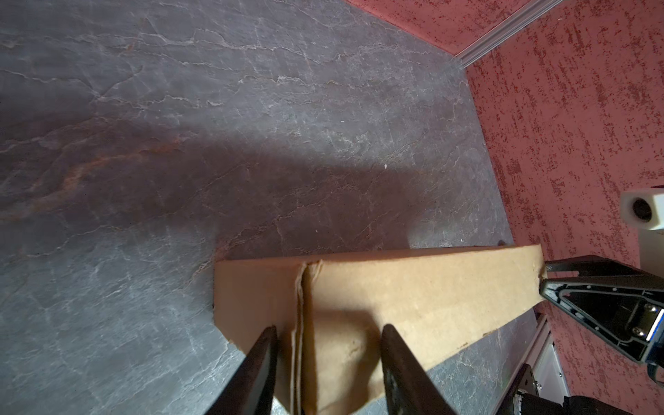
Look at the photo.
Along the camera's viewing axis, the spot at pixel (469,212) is 51.6cm out.
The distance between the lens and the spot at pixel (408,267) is 11.4cm.
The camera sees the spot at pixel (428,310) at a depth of 11.9cm.
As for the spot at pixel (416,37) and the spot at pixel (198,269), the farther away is the spot at pixel (416,37).
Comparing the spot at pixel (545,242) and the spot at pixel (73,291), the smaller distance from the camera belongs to the spot at pixel (73,291).
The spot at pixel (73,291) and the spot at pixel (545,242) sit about 89.5cm from each other.
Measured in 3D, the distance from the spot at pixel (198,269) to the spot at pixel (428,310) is 18.5cm.
